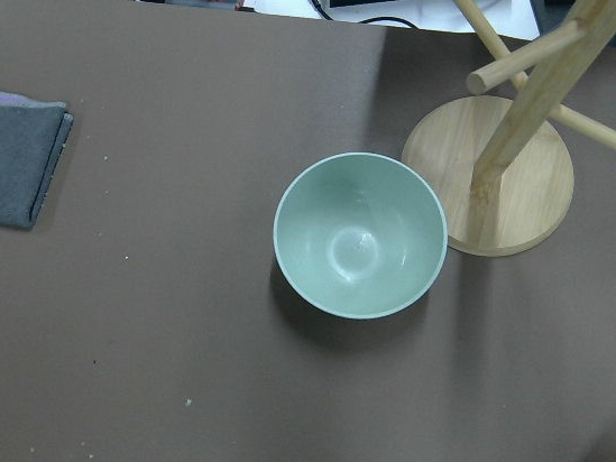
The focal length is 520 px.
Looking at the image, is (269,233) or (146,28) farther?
(146,28)

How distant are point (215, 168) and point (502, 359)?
30.2 centimetres

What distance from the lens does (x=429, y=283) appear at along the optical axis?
0.389m

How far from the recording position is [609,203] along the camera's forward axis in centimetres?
45.8

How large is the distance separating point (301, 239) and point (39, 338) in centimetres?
24.4

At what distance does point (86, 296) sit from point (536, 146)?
42.3 centimetres

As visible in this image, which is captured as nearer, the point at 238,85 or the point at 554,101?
the point at 554,101

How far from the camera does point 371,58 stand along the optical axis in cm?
51.3

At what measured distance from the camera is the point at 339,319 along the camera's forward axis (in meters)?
0.442

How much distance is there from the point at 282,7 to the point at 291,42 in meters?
0.158

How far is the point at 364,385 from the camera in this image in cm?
42.6

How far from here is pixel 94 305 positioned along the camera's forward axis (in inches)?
18.04

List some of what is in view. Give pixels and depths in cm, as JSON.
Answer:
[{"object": "green bowl", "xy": [358, 236], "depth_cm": 45.2}]

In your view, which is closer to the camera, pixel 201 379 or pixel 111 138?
pixel 201 379

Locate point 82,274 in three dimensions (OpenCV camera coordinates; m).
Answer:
(-0.202, 0.039, 0.467)

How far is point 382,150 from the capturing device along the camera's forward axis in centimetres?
48.5

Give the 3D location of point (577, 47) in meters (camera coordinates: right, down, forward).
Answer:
(0.140, -0.095, 0.268)

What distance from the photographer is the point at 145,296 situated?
0.458 m
